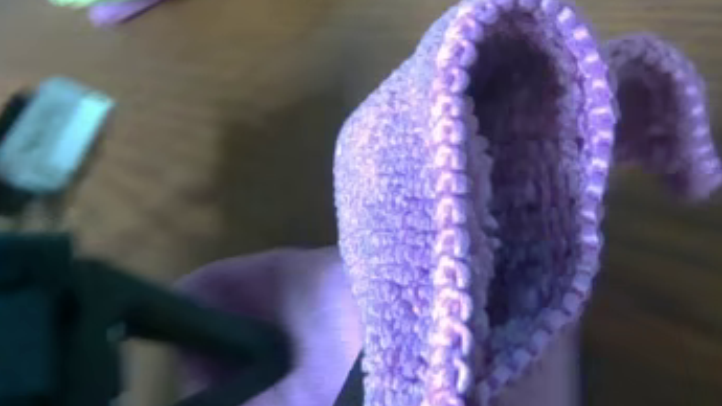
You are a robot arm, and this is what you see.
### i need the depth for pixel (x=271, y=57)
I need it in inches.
12.9 in

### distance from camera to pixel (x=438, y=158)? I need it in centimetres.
8.2 cm

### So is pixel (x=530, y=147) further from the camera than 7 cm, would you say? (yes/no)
yes

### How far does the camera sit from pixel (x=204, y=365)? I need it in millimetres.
248 mm

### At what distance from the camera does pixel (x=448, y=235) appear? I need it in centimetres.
7.9 cm

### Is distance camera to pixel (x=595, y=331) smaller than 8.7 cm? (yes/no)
no

